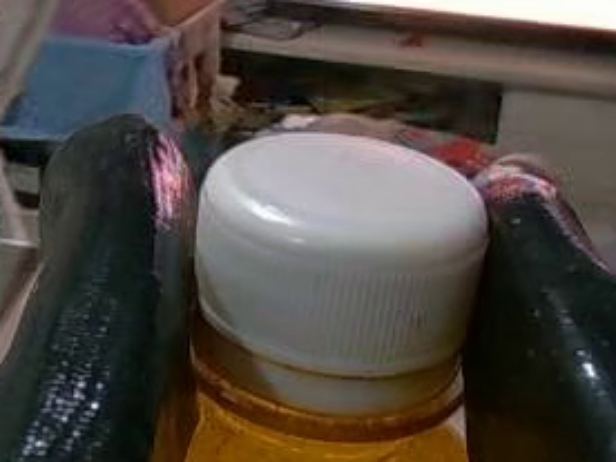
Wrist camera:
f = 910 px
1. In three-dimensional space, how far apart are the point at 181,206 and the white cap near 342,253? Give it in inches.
Straight line: 0.7 in.
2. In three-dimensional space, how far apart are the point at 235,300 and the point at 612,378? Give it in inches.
Straight line: 1.3 in.
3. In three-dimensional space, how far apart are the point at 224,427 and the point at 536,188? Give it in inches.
Straight line: 1.5 in.
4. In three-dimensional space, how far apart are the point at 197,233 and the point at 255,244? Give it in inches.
Straight line: 0.3 in.
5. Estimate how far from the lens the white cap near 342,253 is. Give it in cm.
That's 7.7 cm.
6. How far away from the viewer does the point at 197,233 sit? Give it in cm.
It's about 8.4 cm away.
